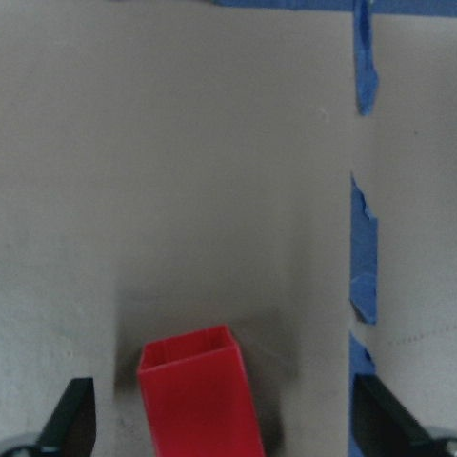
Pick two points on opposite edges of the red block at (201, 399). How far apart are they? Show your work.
Actual size ≈ 3.0 cm
Endpoints: (147, 413), (248, 389)
Size in pixels = √((248 − 147)² + (413 − 389)²) = 104 px
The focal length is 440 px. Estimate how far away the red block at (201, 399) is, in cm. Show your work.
Depth = focal length × actual size ÷ size in pixels = 440 × 3.0 ÷ 104 = 12.7 cm
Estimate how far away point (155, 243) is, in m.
0.160
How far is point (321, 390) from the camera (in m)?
0.161
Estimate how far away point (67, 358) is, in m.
0.159
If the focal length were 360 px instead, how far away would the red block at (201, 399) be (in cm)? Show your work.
Depth = focal length × actual size ÷ size in pixels = 360 × 3.0 ÷ 104 = 10.4 cm
